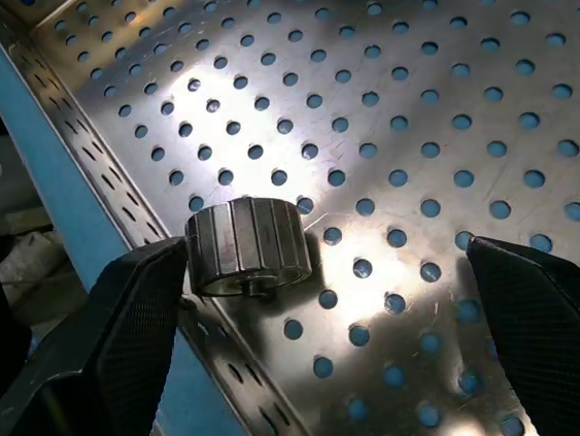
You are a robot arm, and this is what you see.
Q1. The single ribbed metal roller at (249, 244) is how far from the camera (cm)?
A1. 10.0 centimeters.

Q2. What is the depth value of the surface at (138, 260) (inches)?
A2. 3.1 inches.

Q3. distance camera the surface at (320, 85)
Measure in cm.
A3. 14.8 centimeters.

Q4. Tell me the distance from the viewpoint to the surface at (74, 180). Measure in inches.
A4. 5.1 inches.

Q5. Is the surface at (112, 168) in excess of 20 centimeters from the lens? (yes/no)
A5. No.

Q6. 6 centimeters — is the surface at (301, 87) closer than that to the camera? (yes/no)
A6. No.

